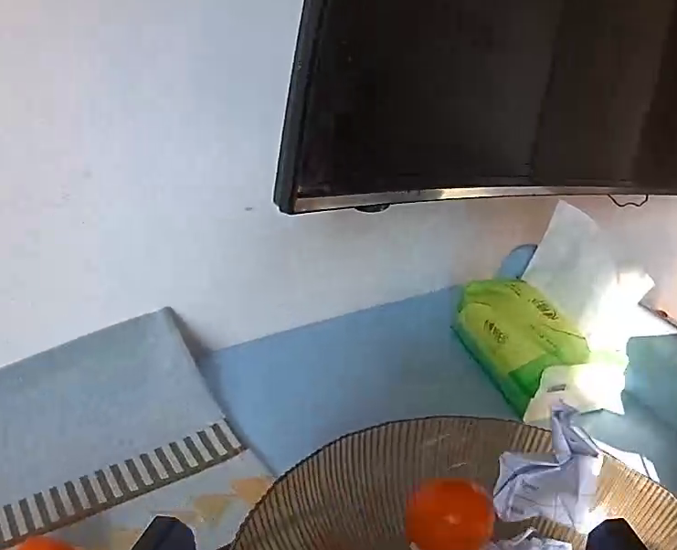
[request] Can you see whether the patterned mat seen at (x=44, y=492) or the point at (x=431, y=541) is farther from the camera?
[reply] The patterned mat seen at (x=44, y=492).
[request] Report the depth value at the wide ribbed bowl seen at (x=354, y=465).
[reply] It's 0.246 m away.
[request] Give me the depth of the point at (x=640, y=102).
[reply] Maybe 0.447 m.
